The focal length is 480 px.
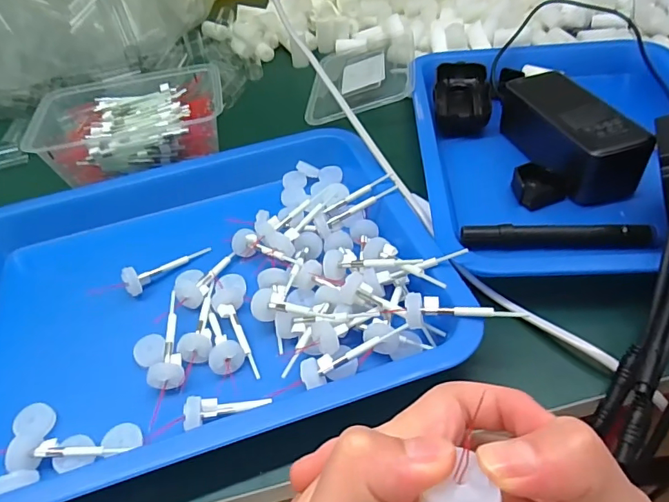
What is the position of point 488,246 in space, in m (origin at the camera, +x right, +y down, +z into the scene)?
(0.107, -0.003, 0.331)

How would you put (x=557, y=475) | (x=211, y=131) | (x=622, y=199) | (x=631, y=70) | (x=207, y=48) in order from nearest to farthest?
1. (x=557, y=475)
2. (x=622, y=199)
3. (x=211, y=131)
4. (x=631, y=70)
5. (x=207, y=48)

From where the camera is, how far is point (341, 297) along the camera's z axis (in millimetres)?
297

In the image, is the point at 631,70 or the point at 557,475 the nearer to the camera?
the point at 557,475

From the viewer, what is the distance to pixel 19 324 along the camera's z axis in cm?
35.6

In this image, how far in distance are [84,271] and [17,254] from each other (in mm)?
55

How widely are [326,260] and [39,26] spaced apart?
46.3cm

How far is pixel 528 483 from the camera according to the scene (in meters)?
0.123

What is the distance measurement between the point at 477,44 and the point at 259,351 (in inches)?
17.63

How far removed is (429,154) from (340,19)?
1.048 ft

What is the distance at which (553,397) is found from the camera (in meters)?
0.278

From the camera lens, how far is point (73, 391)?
356 mm

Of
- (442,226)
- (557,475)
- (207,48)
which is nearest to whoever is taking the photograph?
(557,475)

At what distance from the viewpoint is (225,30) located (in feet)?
2.177

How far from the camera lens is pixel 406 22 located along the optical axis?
595 mm

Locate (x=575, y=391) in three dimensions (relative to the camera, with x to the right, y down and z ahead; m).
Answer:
(0.138, 0.080, 0.273)

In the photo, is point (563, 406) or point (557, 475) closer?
point (557, 475)

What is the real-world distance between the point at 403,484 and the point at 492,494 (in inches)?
0.92

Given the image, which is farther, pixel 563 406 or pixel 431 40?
pixel 431 40

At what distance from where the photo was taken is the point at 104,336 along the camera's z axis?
407 millimetres

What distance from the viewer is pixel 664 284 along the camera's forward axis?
259 millimetres

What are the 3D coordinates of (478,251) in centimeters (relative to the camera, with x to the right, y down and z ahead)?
(9.9, 0.0, 32.9)

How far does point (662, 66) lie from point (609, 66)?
53 millimetres
